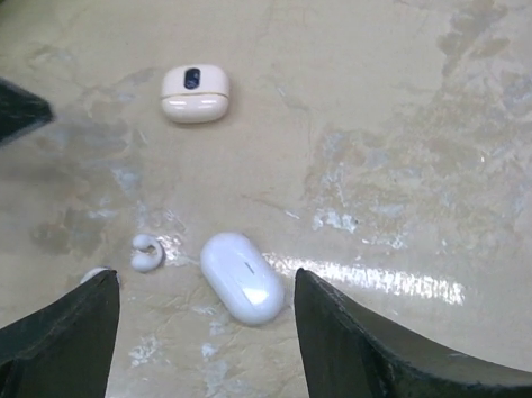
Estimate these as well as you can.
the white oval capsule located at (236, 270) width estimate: 1.5 inches
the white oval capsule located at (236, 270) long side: 2.6 inches
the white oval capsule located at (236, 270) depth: 11.4 inches
